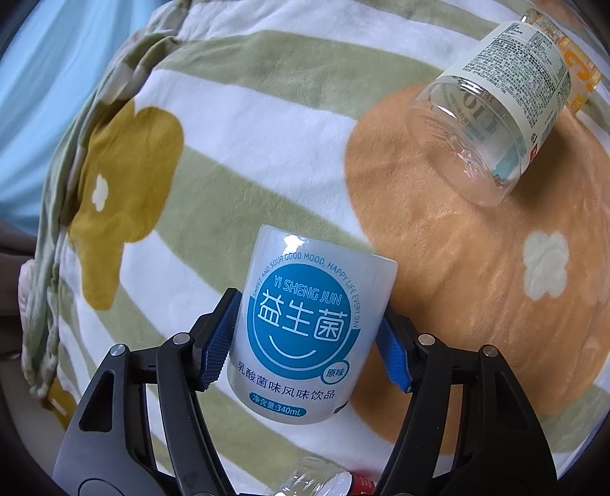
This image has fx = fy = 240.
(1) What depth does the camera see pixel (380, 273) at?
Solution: About 7.5 cm
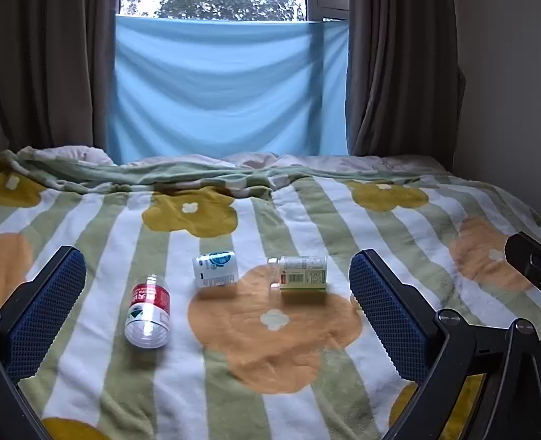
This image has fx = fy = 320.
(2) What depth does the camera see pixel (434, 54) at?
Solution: About 119.8 cm
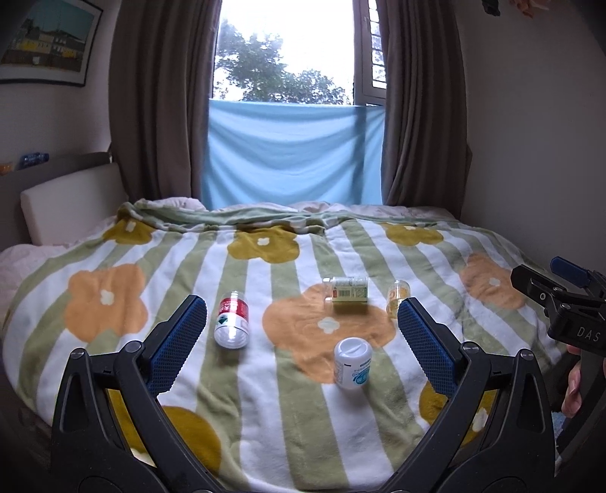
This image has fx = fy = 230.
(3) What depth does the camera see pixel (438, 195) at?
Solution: About 132.7 cm
